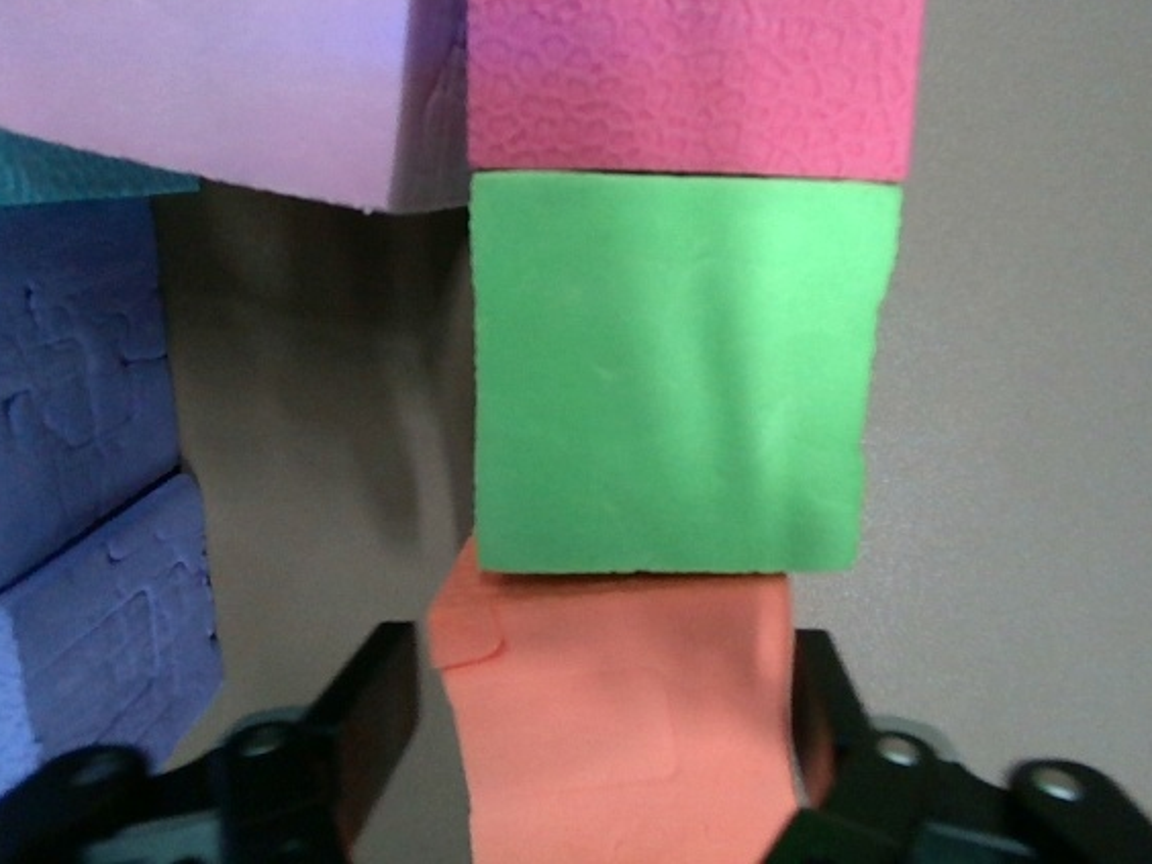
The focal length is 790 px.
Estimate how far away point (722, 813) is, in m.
0.134
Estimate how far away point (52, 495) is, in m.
0.139
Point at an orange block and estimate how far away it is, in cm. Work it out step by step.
Location: (607, 722)
Endpoints: (450, 701), (789, 701)
Size in the image = 789 − 450 = 339 px
True size ≈ 5.6 cm
Distance = focal length × true size / size in the image = 790 × 5.6 / 339 = 13.1 cm
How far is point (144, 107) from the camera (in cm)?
10.3
